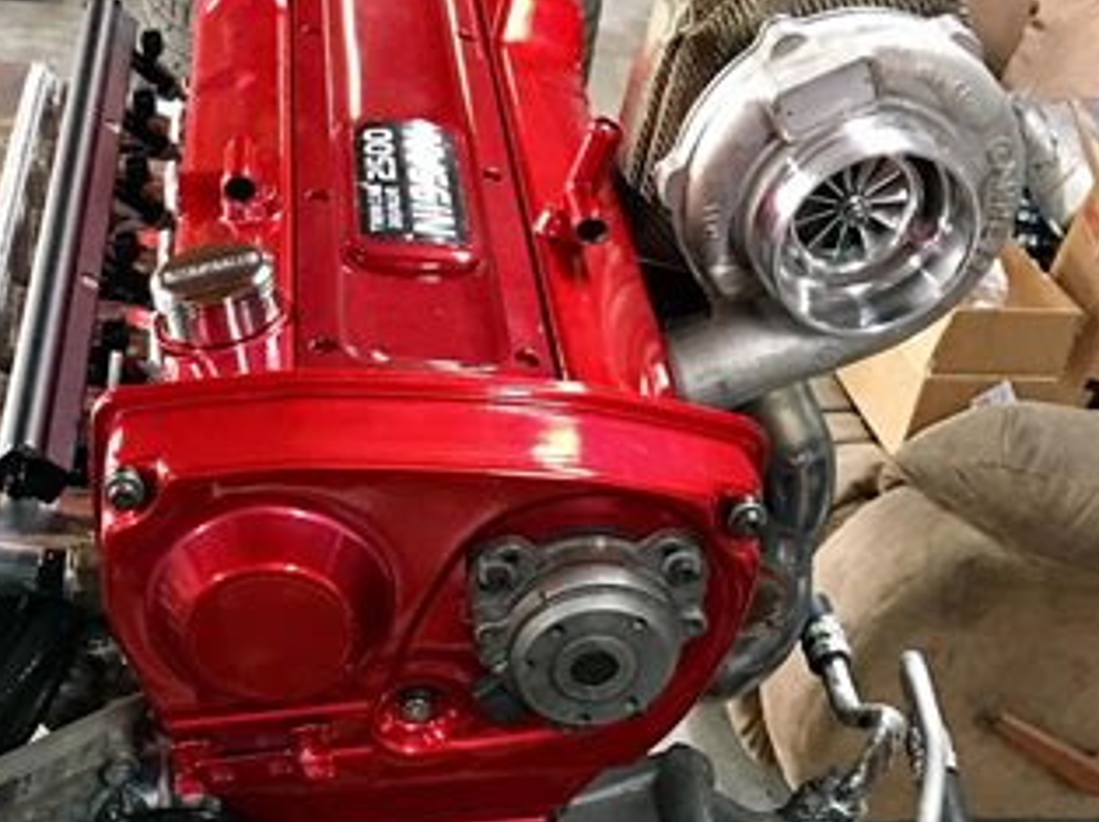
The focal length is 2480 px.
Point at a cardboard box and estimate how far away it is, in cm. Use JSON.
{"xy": [971, 355], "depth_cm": 251.9}
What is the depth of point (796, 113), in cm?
162.9
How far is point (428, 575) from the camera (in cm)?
165.3
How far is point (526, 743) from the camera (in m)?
1.740
